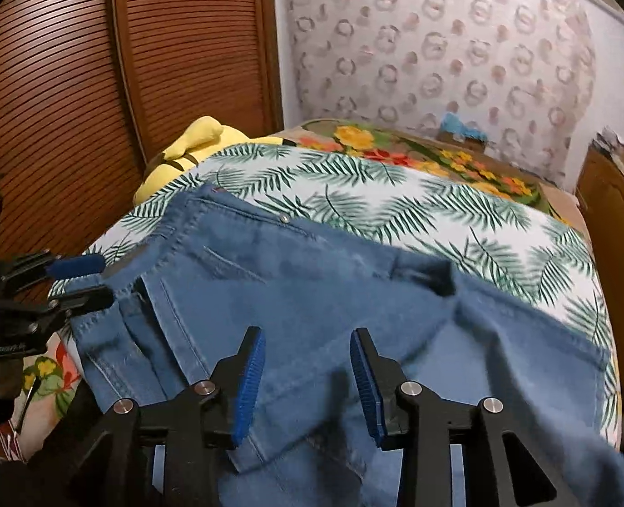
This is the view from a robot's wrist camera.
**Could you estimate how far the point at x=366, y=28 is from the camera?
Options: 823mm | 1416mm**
1416mm

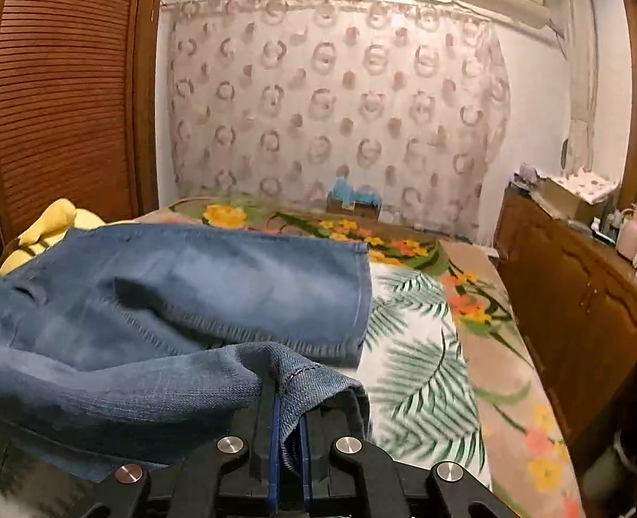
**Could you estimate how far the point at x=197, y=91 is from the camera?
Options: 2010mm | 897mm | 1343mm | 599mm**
2010mm

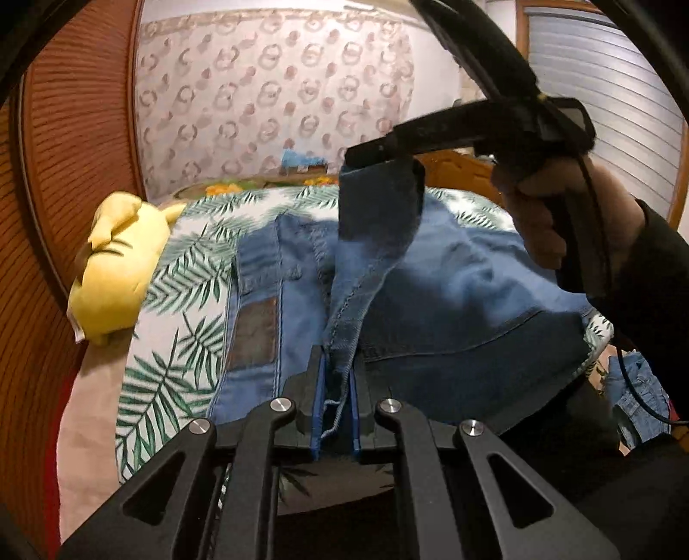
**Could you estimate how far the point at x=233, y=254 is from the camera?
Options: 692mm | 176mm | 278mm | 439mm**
278mm

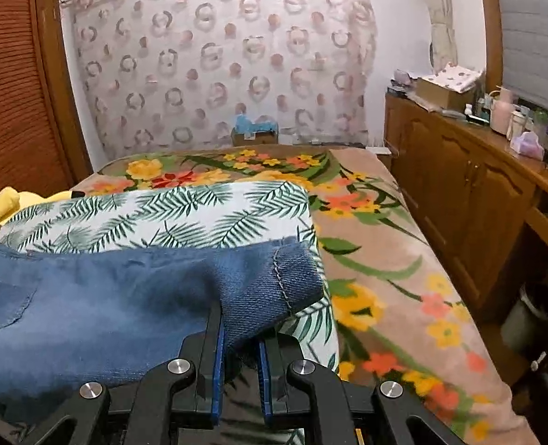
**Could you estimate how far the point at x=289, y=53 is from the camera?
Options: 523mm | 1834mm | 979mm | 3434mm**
1834mm

